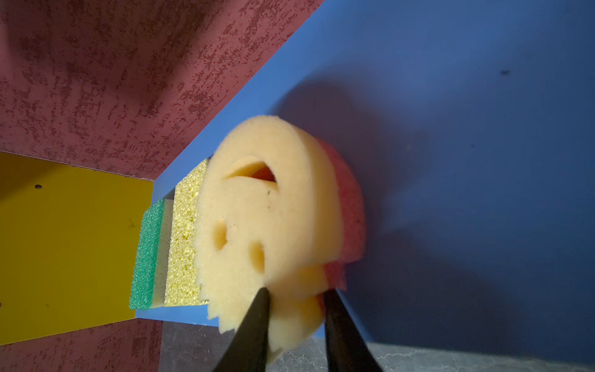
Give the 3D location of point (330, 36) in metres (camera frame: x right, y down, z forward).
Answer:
(0.025, -0.092, 0.142)

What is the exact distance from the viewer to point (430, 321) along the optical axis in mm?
77

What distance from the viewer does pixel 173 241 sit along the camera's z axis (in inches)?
8.59

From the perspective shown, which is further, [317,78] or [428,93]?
[317,78]

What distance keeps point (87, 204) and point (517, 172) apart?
1.443ft

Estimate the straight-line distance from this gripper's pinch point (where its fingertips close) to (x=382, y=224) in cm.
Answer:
5.3

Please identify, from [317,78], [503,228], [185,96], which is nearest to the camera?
[503,228]

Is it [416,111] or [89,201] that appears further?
[89,201]

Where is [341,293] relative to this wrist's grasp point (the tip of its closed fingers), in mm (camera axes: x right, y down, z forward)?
(24, 0, 7)

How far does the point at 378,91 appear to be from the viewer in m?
0.109

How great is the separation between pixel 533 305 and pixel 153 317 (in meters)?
0.334

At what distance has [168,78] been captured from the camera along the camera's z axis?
1.149 ft

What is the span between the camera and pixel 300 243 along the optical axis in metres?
0.078

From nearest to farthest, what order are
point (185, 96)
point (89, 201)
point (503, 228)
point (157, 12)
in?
point (503, 228) < point (157, 12) < point (89, 201) < point (185, 96)

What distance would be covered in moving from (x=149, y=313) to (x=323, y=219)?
306 mm

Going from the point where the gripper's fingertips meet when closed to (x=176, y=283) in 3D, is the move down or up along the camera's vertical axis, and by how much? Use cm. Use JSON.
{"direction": "down", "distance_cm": 3.8}

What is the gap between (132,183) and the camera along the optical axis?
351mm

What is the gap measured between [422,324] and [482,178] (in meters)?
0.055

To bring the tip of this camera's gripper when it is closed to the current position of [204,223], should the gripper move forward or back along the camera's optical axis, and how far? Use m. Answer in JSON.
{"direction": "forward", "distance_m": 0.031}

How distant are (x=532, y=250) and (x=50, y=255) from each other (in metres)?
0.431

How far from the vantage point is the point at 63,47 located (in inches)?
11.32

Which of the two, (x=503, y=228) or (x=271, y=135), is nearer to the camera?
(x=503, y=228)

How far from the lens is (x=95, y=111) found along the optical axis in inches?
15.67

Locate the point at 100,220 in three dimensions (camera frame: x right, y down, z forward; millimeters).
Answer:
(-284, 54, 306)

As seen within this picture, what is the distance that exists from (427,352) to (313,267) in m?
0.193

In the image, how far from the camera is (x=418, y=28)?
0.101 meters

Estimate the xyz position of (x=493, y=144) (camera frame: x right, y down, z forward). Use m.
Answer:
(0.072, -0.012, 0.075)
